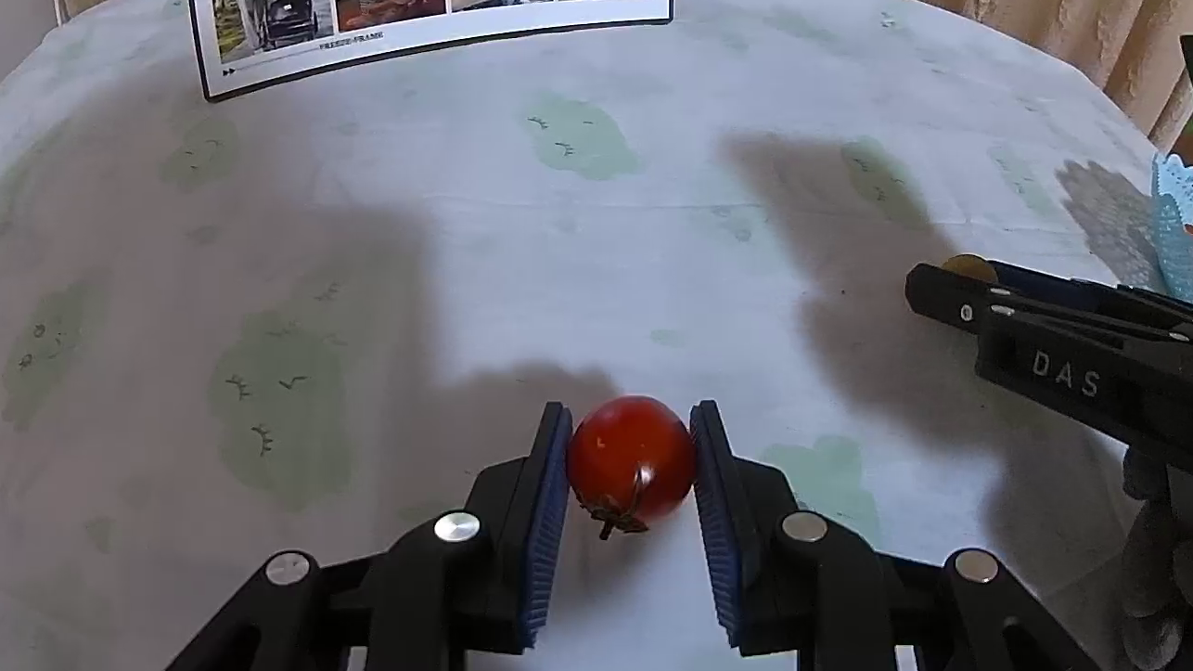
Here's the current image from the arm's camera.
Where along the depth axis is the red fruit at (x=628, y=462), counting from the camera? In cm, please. 10.2
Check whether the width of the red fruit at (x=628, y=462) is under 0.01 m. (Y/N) N.
